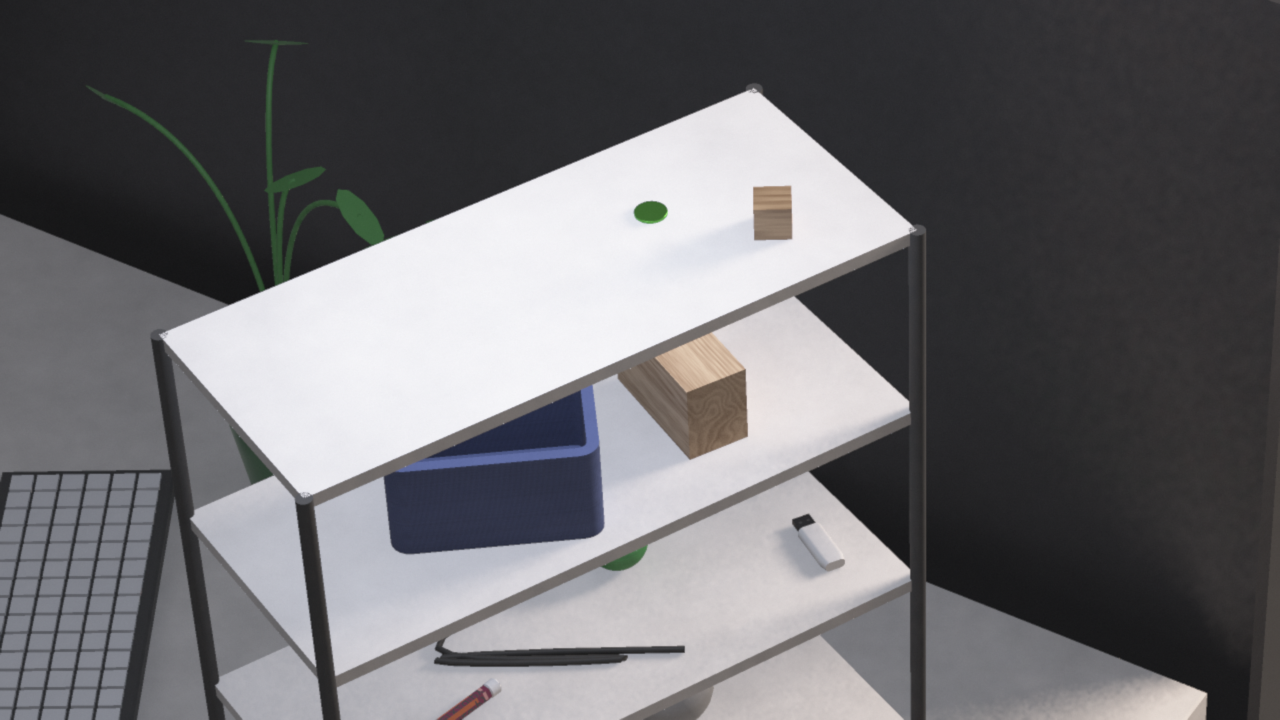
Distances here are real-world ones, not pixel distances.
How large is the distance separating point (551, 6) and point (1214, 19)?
1.766ft

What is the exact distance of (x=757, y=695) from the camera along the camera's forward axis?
8.950 ft

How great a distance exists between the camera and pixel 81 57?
3.304 meters

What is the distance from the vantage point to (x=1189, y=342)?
2.806m

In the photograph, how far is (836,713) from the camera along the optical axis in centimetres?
271.2

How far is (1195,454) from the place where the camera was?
286.3 centimetres

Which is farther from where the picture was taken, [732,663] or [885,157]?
[885,157]

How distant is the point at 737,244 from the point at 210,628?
40.1 centimetres

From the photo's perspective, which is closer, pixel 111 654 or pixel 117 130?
pixel 111 654

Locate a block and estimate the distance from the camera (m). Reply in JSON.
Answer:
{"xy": [772, 212], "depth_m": 2.419}

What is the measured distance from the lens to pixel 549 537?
2.442 metres

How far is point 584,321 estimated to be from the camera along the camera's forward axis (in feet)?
7.817

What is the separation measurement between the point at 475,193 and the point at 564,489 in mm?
742

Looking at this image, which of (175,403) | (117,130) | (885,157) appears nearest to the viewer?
(175,403)

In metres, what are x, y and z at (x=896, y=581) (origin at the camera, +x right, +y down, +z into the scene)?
(0.158, 0.137, 2.605)

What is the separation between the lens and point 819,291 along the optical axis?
2.981m

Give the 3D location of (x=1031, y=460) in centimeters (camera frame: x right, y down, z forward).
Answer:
(27.4, 7.0, 295.7)

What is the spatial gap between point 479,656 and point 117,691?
46.6 cm
